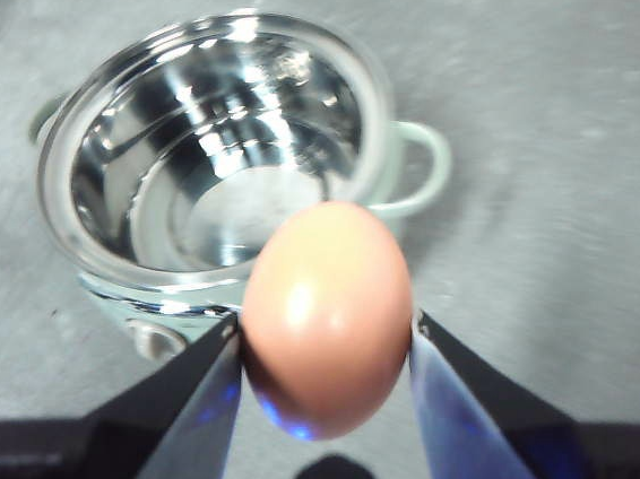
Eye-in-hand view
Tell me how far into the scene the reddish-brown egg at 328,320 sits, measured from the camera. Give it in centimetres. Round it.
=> ~11 cm
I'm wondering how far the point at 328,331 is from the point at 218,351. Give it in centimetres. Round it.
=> ~2 cm
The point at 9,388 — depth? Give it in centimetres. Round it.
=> ~41 cm
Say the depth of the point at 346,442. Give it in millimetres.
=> ~355 mm
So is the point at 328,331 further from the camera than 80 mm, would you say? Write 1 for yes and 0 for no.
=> 1
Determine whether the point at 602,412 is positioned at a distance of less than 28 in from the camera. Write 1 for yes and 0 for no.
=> 1
